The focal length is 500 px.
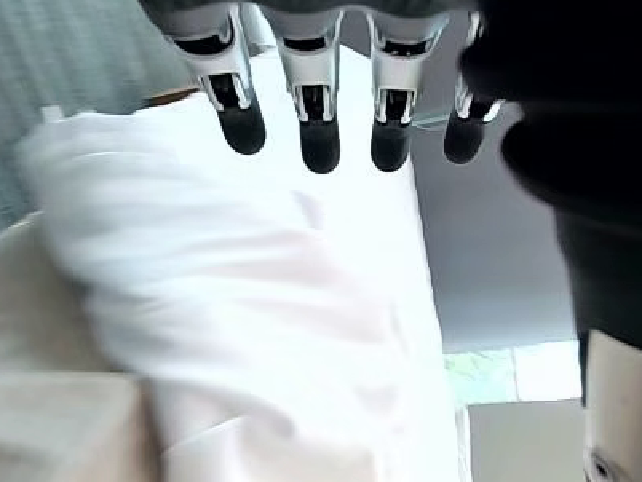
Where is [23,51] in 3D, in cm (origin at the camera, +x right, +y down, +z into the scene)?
(-46.4, -29.7, 88.3)

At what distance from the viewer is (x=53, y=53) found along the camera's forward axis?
3.050 feet

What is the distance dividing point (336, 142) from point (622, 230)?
0.136 m

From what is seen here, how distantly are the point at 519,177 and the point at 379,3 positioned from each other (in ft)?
0.120

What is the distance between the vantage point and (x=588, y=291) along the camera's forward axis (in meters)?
0.075

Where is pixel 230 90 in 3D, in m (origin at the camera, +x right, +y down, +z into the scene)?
(-0.026, -0.045, 0.157)

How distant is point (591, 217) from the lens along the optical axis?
65mm

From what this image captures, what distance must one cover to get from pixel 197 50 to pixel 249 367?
177 millimetres

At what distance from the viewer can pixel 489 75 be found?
0.064 meters

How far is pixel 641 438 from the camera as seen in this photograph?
0.271 feet

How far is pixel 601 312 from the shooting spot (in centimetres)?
7.5

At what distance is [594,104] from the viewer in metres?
0.058

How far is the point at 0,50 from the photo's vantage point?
2.795ft

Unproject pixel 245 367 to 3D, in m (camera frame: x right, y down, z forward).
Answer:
(-0.039, 0.067, 0.267)

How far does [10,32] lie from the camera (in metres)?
0.869
